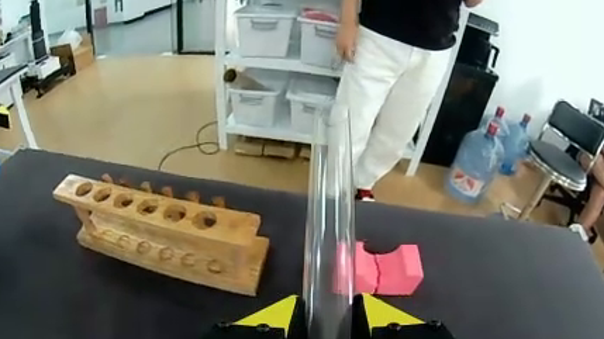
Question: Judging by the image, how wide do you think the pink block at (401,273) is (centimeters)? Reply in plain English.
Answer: Side to side, the width of the pink block at (401,273) is about 4.6 cm.

